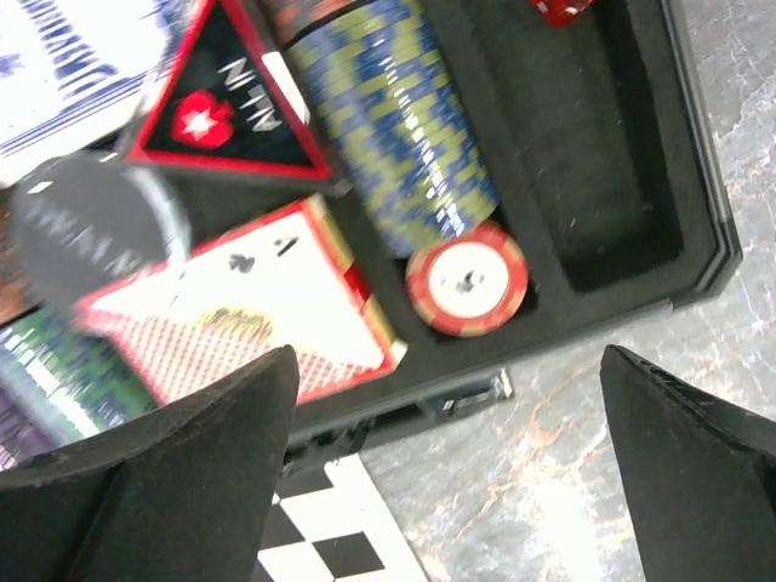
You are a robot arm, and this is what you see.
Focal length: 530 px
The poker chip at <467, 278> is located 3.7 cm from the end effector's fingertips.
